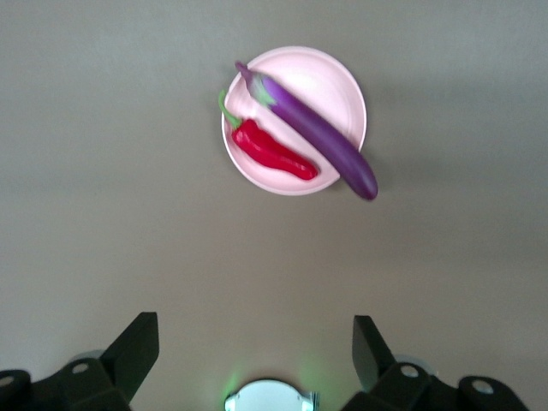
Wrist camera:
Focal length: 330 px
Is the surface at x=20, y=159 less than 30 centimetres from the camera?
Answer:
No.
I want the one farther from the camera, the surface at x=57, y=294 or the surface at x=32, y=396.
Answer:
The surface at x=57, y=294.
distance camera the surface at x=419, y=234
No need to be exact.
Answer:
Roughly 55 centimetres.
In this picture, how far from the camera is the surface at x=447, y=62? No need to be exact.
Answer:
Roughly 44 centimetres.
i need the depth for the surface at x=92, y=150
No need to be exact.
Answer:
Roughly 51 centimetres.
